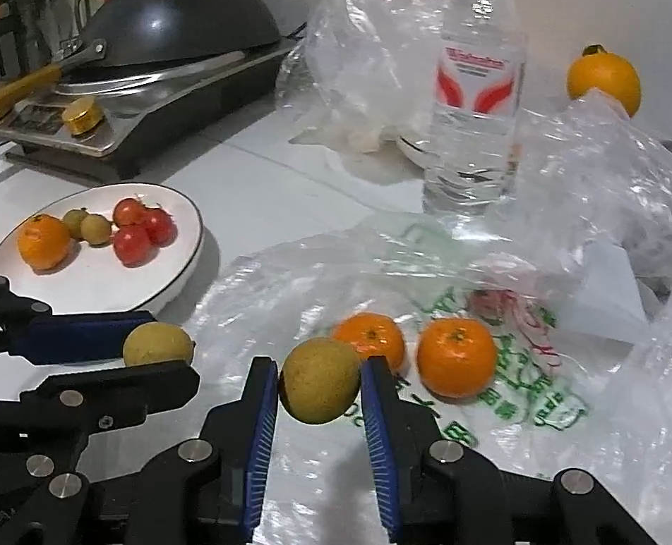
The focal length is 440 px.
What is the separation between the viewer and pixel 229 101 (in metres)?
0.518

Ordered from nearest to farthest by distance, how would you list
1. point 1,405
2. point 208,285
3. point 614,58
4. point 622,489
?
1. point 1,405
2. point 622,489
3. point 208,285
4. point 614,58

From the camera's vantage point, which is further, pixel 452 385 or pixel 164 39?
pixel 164 39

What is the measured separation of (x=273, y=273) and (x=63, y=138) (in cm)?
30.6

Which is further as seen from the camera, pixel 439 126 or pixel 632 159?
pixel 439 126

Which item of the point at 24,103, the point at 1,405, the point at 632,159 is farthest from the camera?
the point at 24,103

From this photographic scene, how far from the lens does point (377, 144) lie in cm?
44.2

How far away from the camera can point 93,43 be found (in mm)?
432

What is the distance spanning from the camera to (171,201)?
32.9 centimetres

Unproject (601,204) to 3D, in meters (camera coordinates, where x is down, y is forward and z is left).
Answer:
(-0.037, 0.210, -0.150)

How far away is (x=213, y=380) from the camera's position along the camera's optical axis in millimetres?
216

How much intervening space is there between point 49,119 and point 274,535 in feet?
1.512

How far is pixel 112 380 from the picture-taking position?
117mm

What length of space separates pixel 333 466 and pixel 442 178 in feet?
0.723

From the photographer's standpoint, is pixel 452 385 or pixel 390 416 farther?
pixel 452 385

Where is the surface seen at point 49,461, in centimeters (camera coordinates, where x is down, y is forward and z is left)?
(4.3, 7.5, 6.4)

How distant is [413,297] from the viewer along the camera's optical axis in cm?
25.5

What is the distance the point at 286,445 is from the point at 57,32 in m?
1.177

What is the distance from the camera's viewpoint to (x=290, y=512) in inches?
7.01

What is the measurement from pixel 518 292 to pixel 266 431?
175mm

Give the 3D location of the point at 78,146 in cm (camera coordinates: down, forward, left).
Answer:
(-11.7, 34.3, 24.0)

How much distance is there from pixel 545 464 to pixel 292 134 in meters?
0.436

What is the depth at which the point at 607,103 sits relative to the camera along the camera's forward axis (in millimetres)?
218
